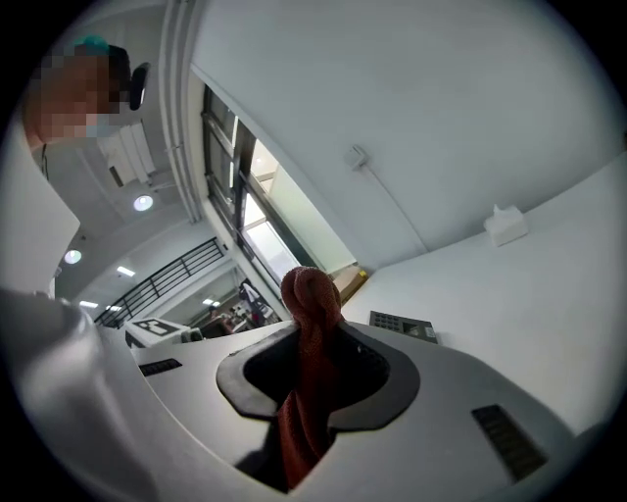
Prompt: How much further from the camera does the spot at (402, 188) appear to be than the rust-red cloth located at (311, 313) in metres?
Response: 0.42

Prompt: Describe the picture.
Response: A fisheye view looks up past a dark gripper-like opening with a reddish cloth in it, towards white walls, windows, ceiling lights and a person with a blurred face at the upper left.

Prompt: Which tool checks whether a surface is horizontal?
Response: A spirit level

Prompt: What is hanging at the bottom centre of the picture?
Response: A reddish-brown cloth

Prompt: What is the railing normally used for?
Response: It keeps people from falling off an edge.

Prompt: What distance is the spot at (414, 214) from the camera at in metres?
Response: 0.52

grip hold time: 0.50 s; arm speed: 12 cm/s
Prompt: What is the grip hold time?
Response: 0.50 s

